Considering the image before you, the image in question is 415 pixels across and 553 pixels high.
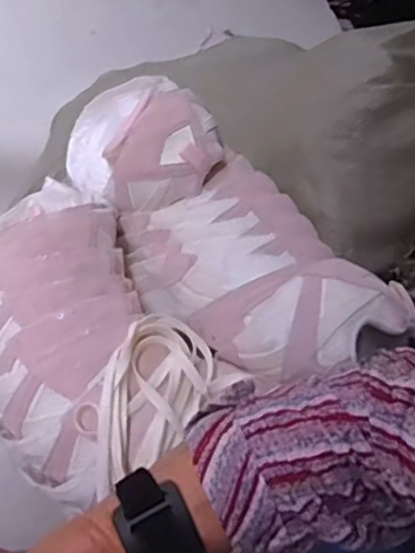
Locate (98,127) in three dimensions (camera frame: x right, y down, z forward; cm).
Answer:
(-13.4, -18.3, 72.6)

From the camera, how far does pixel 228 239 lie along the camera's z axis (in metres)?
0.536

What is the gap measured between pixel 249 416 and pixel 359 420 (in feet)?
0.182

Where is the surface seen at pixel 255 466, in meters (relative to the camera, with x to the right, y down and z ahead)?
(0.021, 0.091, 0.337)

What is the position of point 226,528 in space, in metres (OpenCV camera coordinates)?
(0.006, 0.120, 0.338)

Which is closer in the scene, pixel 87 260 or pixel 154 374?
pixel 154 374

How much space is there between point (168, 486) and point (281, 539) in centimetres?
6.2

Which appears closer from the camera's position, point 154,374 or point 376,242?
point 154,374

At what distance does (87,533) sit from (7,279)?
0.253m

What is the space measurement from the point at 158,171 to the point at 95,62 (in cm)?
70.4

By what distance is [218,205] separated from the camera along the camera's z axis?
1.837 ft

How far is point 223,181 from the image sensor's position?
0.579 metres

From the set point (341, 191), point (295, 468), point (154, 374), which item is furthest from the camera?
point (341, 191)

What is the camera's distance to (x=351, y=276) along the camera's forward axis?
1.713 feet

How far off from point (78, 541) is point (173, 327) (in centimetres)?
21.8

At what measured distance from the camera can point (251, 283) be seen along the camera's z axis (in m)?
0.525

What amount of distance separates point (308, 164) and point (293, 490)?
1.309ft

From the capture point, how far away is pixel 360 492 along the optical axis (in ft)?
1.133

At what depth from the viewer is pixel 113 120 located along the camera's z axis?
0.712 meters

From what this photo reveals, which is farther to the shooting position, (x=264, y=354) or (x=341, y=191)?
(x=341, y=191)

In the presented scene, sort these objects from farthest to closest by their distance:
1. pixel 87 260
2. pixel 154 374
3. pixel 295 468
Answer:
pixel 87 260 → pixel 154 374 → pixel 295 468

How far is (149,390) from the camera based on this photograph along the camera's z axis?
466 millimetres

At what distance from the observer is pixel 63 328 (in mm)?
487
